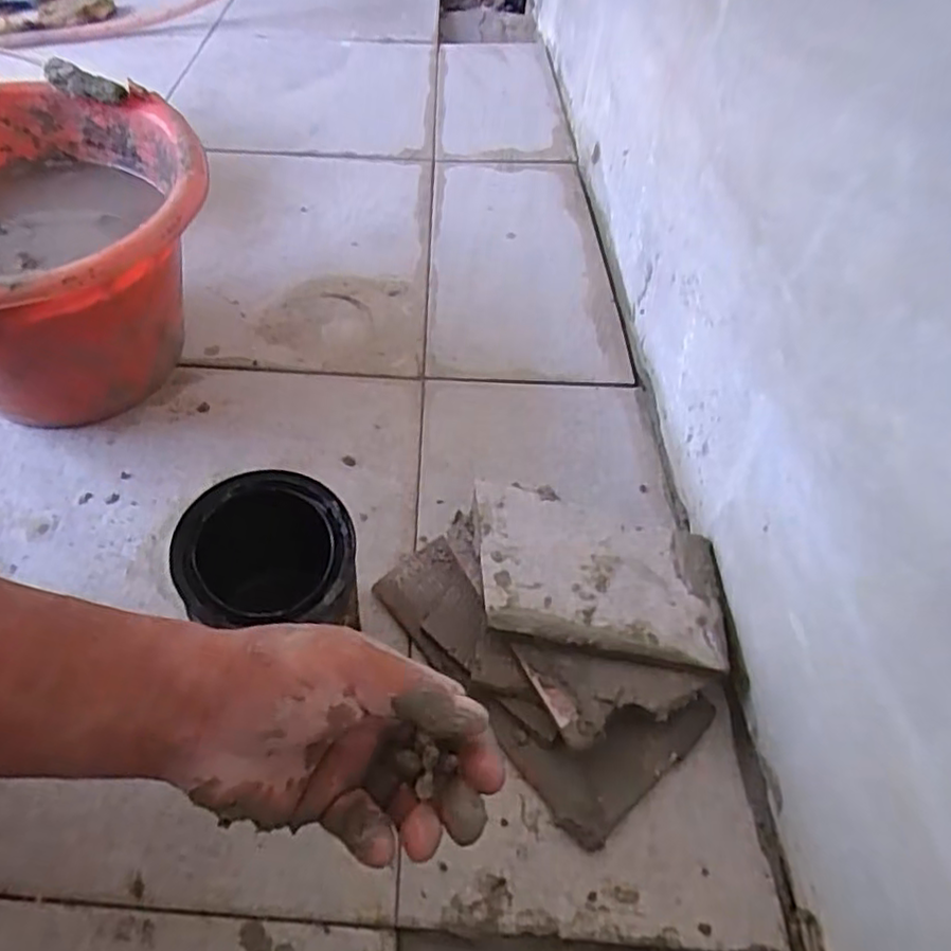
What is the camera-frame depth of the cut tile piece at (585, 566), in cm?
44.6
